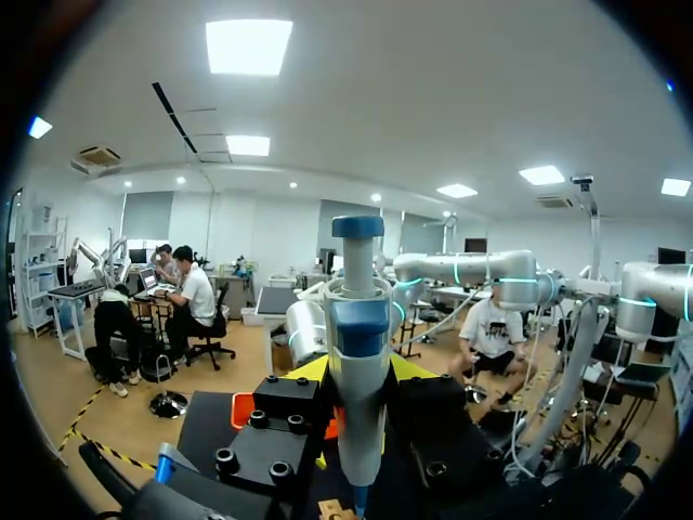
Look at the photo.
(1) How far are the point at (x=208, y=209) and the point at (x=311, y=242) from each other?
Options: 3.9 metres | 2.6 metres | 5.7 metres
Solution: 2.6 metres
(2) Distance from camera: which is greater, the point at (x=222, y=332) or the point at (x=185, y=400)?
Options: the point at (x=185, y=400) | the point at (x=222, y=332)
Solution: the point at (x=222, y=332)
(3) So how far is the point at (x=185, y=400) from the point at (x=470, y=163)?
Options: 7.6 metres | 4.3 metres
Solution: 4.3 metres
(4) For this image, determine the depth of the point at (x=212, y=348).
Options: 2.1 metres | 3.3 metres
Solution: 2.1 metres
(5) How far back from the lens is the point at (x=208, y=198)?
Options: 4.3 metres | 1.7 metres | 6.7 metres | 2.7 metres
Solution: 4.3 metres
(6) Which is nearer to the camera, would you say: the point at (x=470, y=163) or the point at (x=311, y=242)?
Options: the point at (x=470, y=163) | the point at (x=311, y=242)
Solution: the point at (x=470, y=163)
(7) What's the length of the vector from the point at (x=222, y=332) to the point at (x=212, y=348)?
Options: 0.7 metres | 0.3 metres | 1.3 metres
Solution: 0.3 metres
